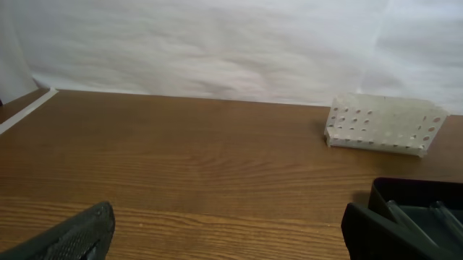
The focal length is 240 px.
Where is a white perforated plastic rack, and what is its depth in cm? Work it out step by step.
Pixel: (386, 123)
Endpoints: (383, 150), (389, 96)
Size in the image = √((389 − 383)² + (150 − 96)²) = 54 px
Physical size ≈ 10.5 cm
Distance from the camera = focal length × physical size / size in the image = 240 × 10.5 / 54 = 46.7 cm
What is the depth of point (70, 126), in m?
0.489
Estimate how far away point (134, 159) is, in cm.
40.5
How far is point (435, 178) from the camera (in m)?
0.390
